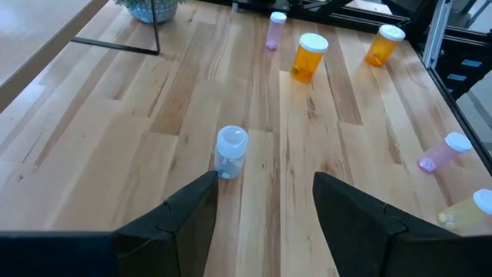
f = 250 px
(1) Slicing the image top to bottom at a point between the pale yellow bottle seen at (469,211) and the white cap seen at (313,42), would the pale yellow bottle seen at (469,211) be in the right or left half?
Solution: right
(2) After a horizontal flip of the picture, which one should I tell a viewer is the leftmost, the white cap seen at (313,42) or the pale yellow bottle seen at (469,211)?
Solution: the pale yellow bottle
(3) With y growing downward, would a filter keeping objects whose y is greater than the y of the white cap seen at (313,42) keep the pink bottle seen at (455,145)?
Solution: yes
